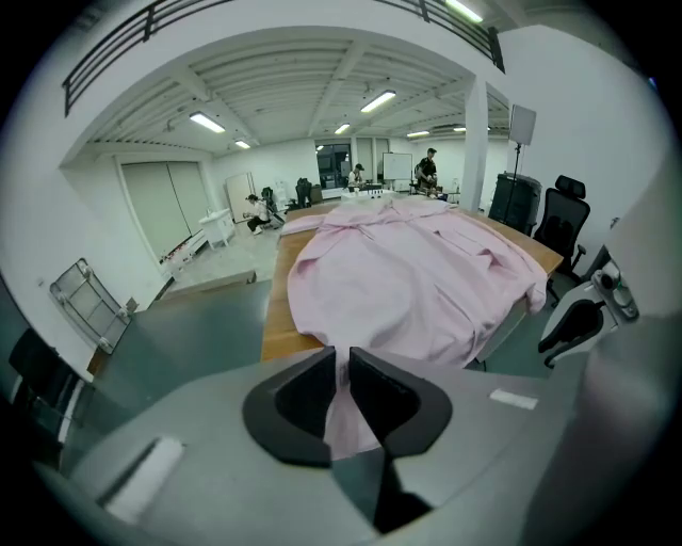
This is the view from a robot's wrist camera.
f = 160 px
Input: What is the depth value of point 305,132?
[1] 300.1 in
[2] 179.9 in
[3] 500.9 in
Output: 2
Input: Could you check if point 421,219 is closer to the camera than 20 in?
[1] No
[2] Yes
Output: 1
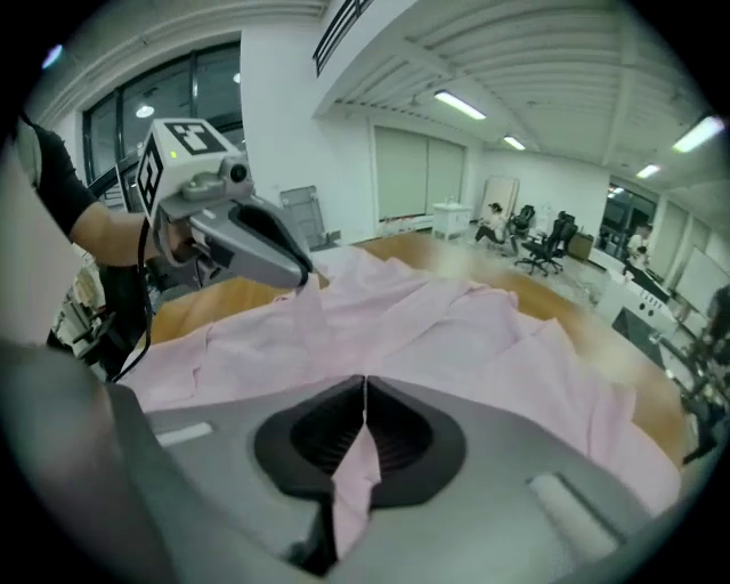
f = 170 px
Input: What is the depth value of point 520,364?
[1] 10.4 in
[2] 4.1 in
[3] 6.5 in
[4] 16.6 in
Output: 3
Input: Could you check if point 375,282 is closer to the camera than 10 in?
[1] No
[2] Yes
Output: 1
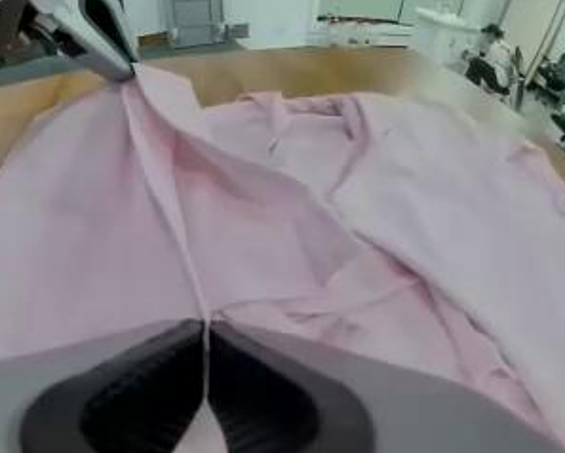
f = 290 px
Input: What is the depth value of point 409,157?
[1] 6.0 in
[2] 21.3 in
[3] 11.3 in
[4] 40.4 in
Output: 3
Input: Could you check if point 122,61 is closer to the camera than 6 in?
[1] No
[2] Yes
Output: 1
